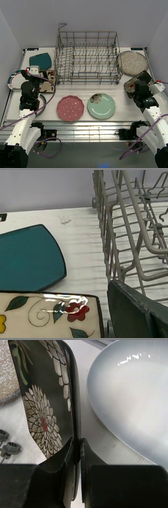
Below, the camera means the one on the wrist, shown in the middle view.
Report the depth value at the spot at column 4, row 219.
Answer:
around 62.3 cm
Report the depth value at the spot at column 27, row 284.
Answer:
around 45.3 cm
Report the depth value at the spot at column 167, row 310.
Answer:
around 9.9 cm
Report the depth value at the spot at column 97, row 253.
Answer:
around 53.2 cm
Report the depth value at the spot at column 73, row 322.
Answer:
around 40.0 cm
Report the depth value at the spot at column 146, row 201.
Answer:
around 59.9 cm
